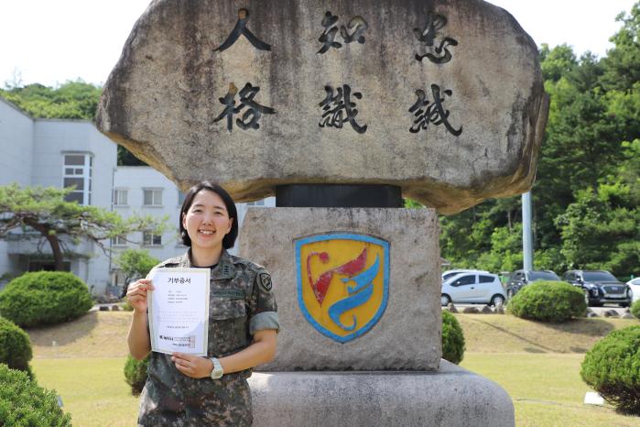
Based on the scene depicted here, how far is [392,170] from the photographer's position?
5074 millimetres

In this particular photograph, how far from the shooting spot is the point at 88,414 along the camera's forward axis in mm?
7215

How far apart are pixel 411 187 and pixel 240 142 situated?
4.62ft

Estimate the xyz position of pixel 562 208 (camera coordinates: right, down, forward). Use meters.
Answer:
(13.29, -0.28, 36.31)

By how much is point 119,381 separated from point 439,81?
7.79m

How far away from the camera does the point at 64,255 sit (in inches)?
1073

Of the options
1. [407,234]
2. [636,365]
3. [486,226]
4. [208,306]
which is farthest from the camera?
[486,226]

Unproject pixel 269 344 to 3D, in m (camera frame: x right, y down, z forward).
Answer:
(-0.20, 0.52, 2.66)

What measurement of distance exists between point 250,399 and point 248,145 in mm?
2617

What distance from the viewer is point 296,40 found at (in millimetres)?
5086

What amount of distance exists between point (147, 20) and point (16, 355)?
22.4 ft

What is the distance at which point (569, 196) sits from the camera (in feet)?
118

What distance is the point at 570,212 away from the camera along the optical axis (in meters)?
31.7

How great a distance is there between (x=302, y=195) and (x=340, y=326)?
105cm

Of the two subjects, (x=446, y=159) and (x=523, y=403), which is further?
(x=523, y=403)

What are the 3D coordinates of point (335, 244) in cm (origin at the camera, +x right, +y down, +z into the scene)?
(11, 23, 487)

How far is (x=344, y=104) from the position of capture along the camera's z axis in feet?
16.7

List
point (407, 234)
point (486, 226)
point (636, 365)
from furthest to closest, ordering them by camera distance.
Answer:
point (486, 226), point (636, 365), point (407, 234)

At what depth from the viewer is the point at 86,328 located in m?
16.2

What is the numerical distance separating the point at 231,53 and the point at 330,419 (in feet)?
9.00

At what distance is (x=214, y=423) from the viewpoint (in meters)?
2.57

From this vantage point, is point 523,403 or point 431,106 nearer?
point 431,106
